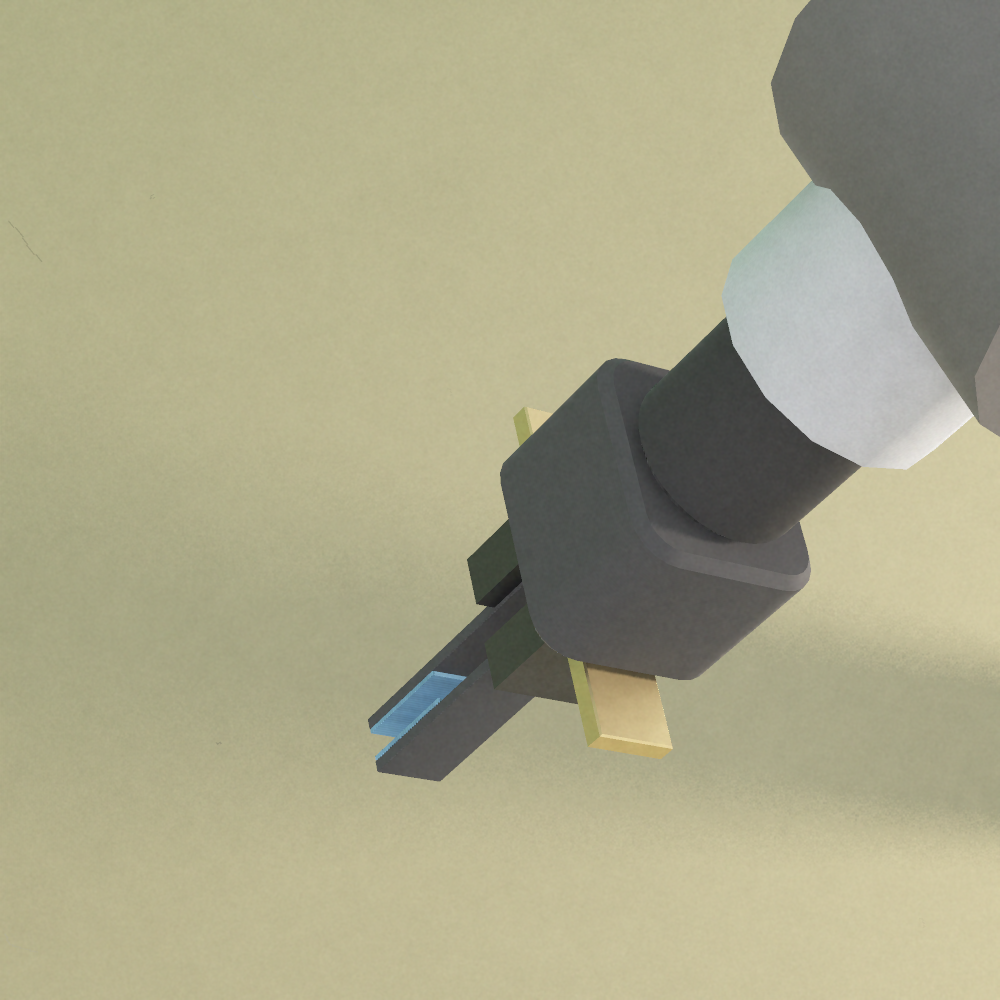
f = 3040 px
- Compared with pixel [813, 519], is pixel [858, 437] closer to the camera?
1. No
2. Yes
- 2.
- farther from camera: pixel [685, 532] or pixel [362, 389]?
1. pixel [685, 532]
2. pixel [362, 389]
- 2.
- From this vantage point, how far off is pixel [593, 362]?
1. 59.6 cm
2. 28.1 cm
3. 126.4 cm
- 3.
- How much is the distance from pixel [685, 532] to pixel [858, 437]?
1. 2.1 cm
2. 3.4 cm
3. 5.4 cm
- 3.
